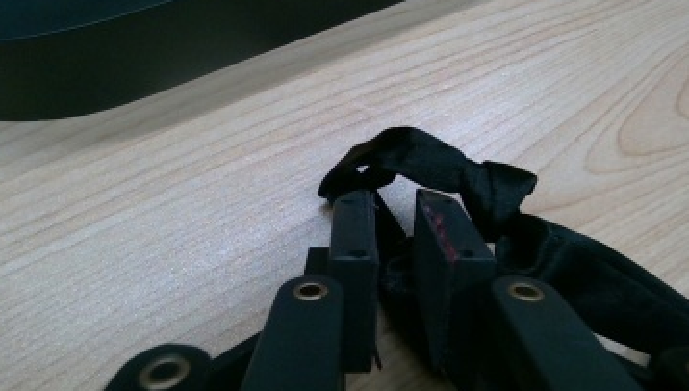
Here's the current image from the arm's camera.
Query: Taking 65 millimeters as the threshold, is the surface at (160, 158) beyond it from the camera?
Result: Yes.
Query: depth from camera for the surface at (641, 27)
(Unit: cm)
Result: Looks like 15.9 centimeters.
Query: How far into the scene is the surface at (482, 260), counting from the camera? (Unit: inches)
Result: Roughly 2.8 inches.
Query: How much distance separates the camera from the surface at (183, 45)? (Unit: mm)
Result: Roughly 125 millimeters.
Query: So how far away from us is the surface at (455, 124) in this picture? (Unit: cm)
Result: Maybe 13.4 centimeters.
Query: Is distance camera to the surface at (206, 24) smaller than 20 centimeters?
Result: Yes.
